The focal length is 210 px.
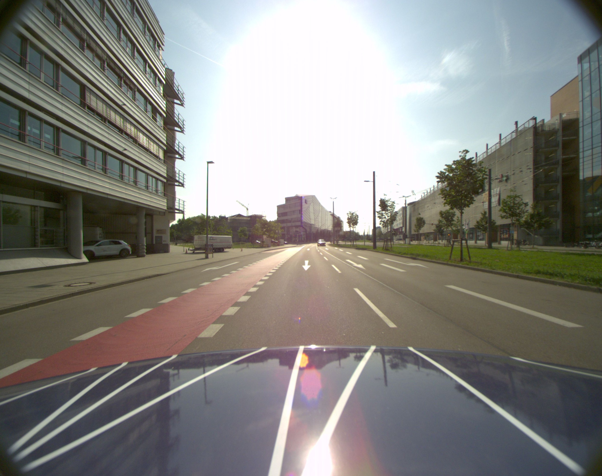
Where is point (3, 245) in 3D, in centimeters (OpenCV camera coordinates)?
(-1344, 23, 950)

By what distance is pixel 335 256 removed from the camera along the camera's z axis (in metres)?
19.6

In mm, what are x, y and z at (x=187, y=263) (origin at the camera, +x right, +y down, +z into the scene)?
(-8343, 1683, 15337)

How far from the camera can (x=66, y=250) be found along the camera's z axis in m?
12.2

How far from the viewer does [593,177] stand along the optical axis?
3082 cm

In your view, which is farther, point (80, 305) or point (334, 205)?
point (334, 205)

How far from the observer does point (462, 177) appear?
36.4ft

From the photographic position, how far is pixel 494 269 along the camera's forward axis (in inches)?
372

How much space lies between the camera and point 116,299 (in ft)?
21.0

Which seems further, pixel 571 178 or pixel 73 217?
pixel 571 178

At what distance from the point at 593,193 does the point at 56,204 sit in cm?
5952

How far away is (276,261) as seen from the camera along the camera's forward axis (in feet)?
53.9

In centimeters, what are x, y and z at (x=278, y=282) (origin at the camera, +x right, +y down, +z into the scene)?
(-92, 165, 822)

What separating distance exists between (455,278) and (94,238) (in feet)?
87.5

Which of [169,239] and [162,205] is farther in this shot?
[169,239]

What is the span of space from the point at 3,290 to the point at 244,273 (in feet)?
25.6

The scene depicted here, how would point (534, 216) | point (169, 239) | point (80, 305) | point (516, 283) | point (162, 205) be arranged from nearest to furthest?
point (80, 305) → point (516, 283) → point (162, 205) → point (169, 239) → point (534, 216)

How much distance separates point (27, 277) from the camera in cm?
921

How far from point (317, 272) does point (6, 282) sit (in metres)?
12.4

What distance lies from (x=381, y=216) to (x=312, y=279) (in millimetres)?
17237

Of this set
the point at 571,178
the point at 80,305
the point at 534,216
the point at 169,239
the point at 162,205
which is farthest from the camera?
the point at 571,178

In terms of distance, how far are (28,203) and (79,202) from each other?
202 centimetres

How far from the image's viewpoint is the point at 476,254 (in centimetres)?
1965
